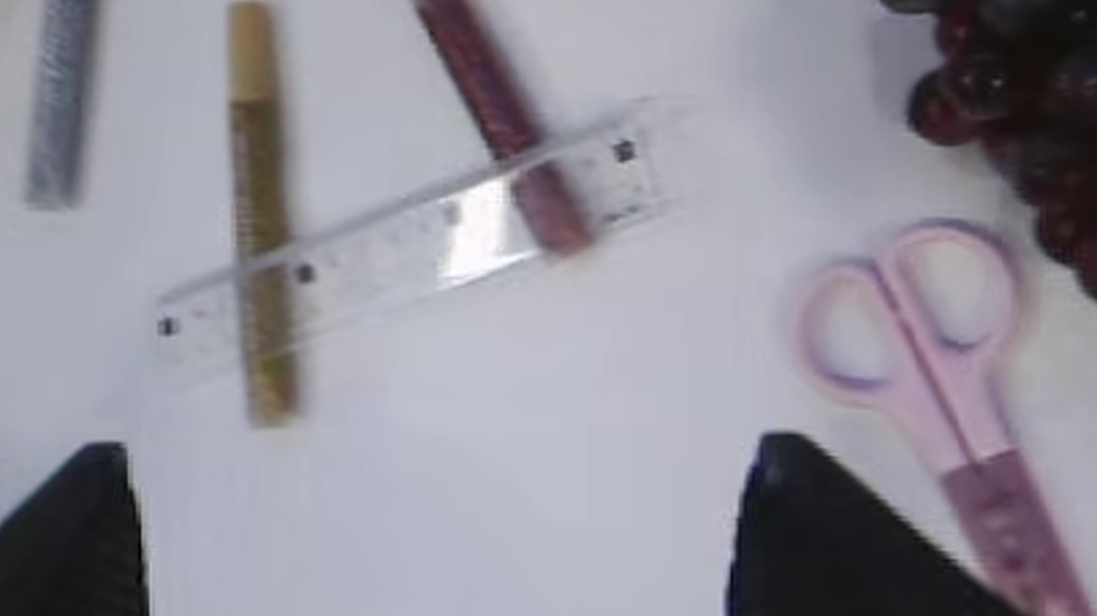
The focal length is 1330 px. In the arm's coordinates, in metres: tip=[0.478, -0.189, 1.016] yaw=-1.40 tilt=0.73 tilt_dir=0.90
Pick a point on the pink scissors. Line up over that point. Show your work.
Pink scissors: pixel (959, 394)
Where the gripper would land: (892, 377)
Error right in the image ≈ 0.015 m
Error up in the image ≈ -0.004 m
Image right, in the arm's axes = (cos(yaw), sin(yaw)) = (cos(-1.40), sin(-1.40)) = (0.170, -0.985)
Image up, in the arm's axes = (-sin(yaw), cos(yaw)) = (0.985, 0.170)
Move = error right × image right + error up × image up = 0.015 × (0.170, -0.985) + (-0.004) × (0.985, 0.170) = (-0.001, -0.015) m
Target = tip + move = (0.478, -0.189) + (-0.001, -0.015) = (0.477, -0.204) m
Length of the move = √((-0.001)² + (-0.015)²) = 0.015 m
Lined up to begin with (within 0.02 m)? 0.015 < 0.02, so yes
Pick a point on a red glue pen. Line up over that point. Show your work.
Red glue pen: pixel (476, 66)
Where the gripper would land: (892, 377)
Error right in the image ≈ -0.104 m
Error up in the image ≈ 0.083 m
Image right, in the arm's axes = (cos(yaw), sin(yaw)) = (cos(-1.40), sin(-1.40)) = (0.170, -0.985)
Image up, in the arm's axes = (-sin(yaw), cos(yaw)) = (0.985, 0.170)
Move = error right × image right + error up × image up = -0.104 × (0.170, -0.985) + 0.083 × (0.985, 0.170) = (0.064, 0.117) m
Target = tip + move = (0.478, -0.189) + (0.064, 0.117) = (0.542, -0.072) m
Length of the move = √(0.064² + 0.117²) = 0.133 m
Lined up to begin with (within 0.02 m)? 0.133 ≥ 0.02, so no
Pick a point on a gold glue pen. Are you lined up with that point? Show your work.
Gold glue pen: pixel (264, 207)
Where the gripper would land: (892, 377)
Error right in the image ≈ -0.177 m
Error up in the image ≈ 0.047 m
Image right, in the arm's axes = (cos(yaw), sin(yaw)) = (cos(-1.40), sin(-1.40)) = (0.170, -0.985)
Image up, in the arm's axes = (-sin(yaw), cos(yaw)) = (0.985, 0.170)
Move = error right × image right + error up × image up = -0.177 × (0.170, -0.985) + 0.047 × (0.985, 0.170) = (0.016, 0.182) m
Target = tip + move = (0.478, -0.189) + (0.016, 0.182) = (0.494, -0.007) m
Length of the move = √(0.016² + 0.182²) = 0.183 m
Lined up (within 0.02 m)? 0.183 ≥ 0.02, so no
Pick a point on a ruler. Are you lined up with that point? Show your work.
Ruler: pixel (416, 245)
Where the gripper would land: (892, 377)
Error right in the image ≈ -0.125 m
Error up in the image ≈ 0.034 m
Image right, in the arm's axes = (cos(yaw), sin(yaw)) = (cos(-1.40), sin(-1.40)) = (0.170, -0.985)
Image up, in the arm's axes = (-sin(yaw), cos(yaw)) = (0.985, 0.170)
Move = error right × image right + error up × image up = -0.125 × (0.170, -0.985) + 0.034 × (0.985, 0.170) = (0.012, 0.129) m
Target = tip + move = (0.478, -0.189) + (0.012, 0.129) = (0.490, -0.060) m
Length of the move = √(0.012² + 0.129²) = 0.130 m
Lined up (within 0.02 m)? 0.130 ≥ 0.02, so no
